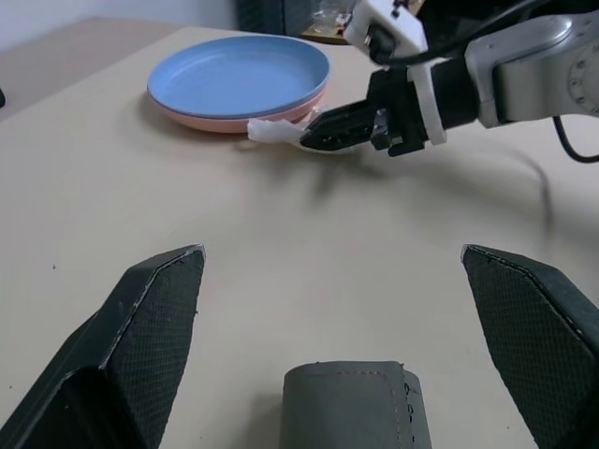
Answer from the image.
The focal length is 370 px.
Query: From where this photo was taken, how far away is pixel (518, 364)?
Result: 0.077 meters
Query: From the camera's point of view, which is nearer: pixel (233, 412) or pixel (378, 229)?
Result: pixel (233, 412)
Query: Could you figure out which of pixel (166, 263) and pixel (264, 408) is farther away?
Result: pixel (264, 408)
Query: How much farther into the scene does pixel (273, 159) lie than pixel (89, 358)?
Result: 0.280 meters
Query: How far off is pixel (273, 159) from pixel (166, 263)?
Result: 0.265 meters
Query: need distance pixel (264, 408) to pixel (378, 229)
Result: 0.144 meters
